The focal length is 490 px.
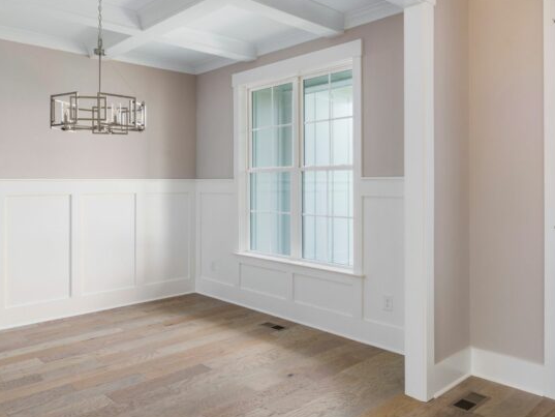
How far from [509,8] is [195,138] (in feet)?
12.8

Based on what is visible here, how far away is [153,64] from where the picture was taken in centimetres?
561

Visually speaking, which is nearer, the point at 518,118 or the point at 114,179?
the point at 518,118

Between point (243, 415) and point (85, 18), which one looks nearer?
point (243, 415)

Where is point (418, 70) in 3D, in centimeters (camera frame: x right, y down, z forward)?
(85, -83, 291)

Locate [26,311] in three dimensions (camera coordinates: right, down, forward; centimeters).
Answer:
(-236, 98, 485)

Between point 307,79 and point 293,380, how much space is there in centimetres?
274

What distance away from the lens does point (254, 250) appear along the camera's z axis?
542 centimetres

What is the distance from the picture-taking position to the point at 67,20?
13.6 feet

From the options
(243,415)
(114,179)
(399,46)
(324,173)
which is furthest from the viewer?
(114,179)

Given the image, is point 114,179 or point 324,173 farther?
point 114,179

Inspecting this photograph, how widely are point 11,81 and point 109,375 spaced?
292 centimetres

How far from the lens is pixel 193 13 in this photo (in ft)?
12.7

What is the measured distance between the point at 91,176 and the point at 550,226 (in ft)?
14.1

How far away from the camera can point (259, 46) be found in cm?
499

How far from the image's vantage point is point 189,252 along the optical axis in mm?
6020

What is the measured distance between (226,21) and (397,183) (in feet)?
6.82

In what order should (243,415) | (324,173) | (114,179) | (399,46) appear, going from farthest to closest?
(114,179) > (324,173) > (399,46) > (243,415)

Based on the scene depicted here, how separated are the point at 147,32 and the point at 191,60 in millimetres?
1342

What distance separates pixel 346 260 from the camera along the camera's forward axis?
4418mm

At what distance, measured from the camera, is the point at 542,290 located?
9.61ft

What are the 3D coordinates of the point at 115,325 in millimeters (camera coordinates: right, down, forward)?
(-1511, 1095, 4758)

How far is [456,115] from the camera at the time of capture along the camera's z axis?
10.3ft
